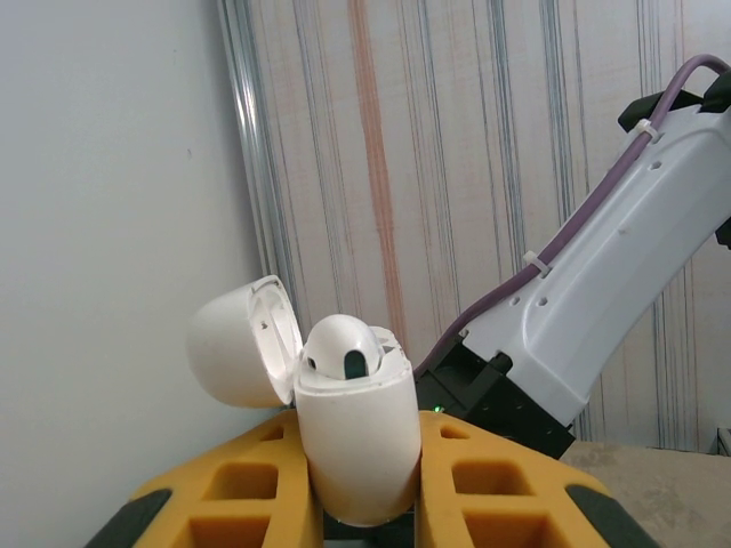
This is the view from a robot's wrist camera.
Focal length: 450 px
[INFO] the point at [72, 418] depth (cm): 61.8
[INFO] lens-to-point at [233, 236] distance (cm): 91.2
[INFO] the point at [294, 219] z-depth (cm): 88.9
